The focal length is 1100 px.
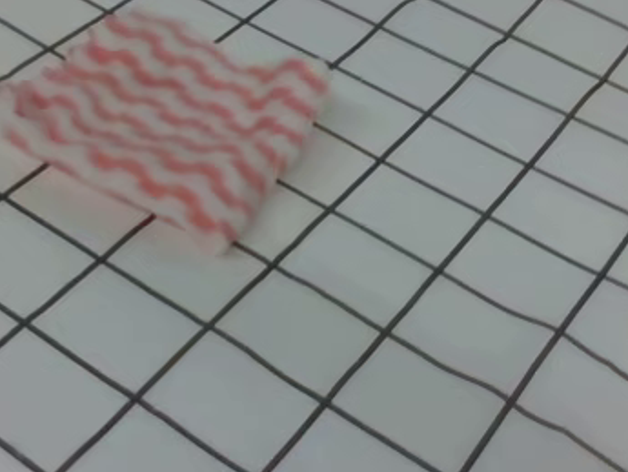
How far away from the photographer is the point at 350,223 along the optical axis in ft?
1.375

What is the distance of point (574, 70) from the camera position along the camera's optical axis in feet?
1.690

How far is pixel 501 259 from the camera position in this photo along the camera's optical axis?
420 mm

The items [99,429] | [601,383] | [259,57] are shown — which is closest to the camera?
[99,429]

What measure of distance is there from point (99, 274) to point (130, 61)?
0.382ft

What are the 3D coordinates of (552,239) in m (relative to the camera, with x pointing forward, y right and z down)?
(0.433, 0.089, 0.002)

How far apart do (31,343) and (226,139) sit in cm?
12.2

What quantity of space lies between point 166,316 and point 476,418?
0.350 feet

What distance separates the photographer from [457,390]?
371 mm

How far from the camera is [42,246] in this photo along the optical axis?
0.381 m

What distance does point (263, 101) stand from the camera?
44.4 centimetres

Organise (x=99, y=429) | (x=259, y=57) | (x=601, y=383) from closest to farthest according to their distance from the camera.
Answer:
(x=99, y=429)
(x=601, y=383)
(x=259, y=57)

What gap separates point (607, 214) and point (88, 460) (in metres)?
0.232

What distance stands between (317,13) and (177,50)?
8.1 cm

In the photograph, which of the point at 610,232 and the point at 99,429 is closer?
the point at 99,429

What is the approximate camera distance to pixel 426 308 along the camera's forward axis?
39.5 cm

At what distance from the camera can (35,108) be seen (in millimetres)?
424

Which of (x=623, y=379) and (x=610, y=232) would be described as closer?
(x=623, y=379)

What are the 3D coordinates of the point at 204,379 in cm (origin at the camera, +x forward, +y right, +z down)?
(35.3, -3.5, 4.6)

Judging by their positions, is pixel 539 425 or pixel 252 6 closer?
pixel 539 425

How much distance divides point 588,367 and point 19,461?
19.5cm

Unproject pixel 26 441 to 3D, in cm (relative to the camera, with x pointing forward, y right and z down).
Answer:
(32.4, -8.6, 6.2)

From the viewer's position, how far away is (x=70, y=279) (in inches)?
14.69
